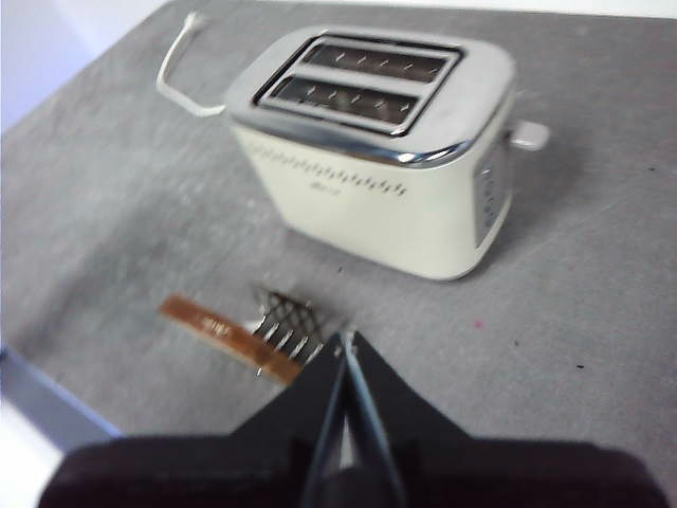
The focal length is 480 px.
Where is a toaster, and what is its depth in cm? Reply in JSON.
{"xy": [371, 192], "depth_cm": 39.5}
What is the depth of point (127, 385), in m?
0.50
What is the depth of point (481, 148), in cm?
36.7
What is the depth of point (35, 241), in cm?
67.6
